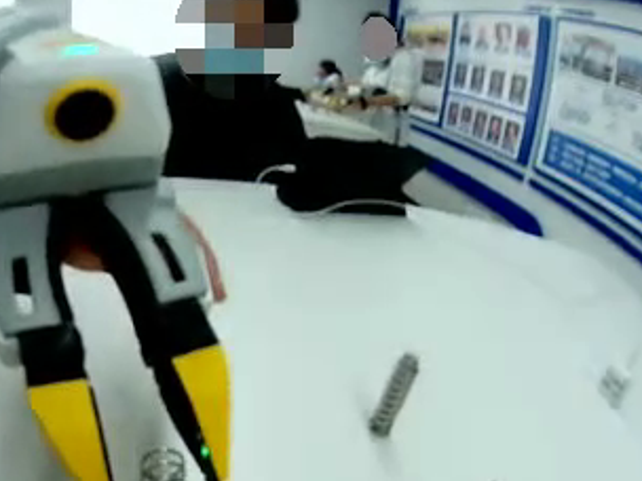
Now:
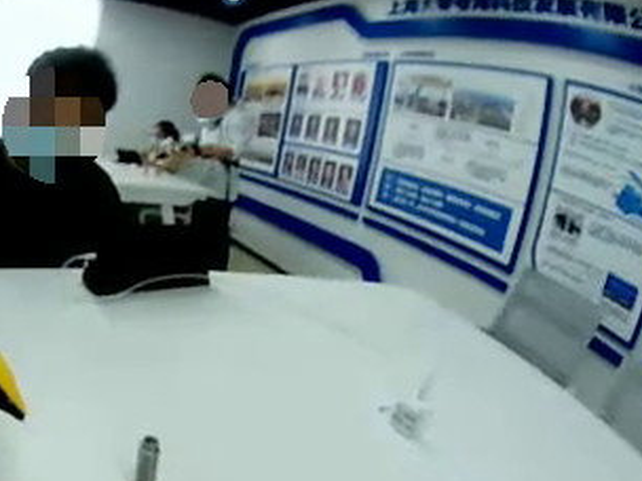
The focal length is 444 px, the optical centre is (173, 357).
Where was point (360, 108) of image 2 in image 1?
[525, 63]
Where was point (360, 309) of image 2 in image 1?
[555, 265]
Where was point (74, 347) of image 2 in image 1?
[279, 258]
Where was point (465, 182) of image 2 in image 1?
[631, 155]
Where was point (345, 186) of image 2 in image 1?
[511, 144]
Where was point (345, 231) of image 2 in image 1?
[511, 191]
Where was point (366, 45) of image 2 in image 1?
out of view
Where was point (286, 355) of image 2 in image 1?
[495, 299]
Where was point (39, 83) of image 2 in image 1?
out of view
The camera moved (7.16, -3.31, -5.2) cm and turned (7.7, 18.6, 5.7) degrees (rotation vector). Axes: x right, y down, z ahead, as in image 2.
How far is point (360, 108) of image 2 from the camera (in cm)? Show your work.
Match in image 1: (525, 63)
Lens distortion: too large to triangulate
Depth by eye ≈ 250.0 cm
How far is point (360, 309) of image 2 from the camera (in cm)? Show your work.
Match in image 1: (555, 265)
Lens distortion: too large to triangulate
Depth by eye ≈ 82.6 cm
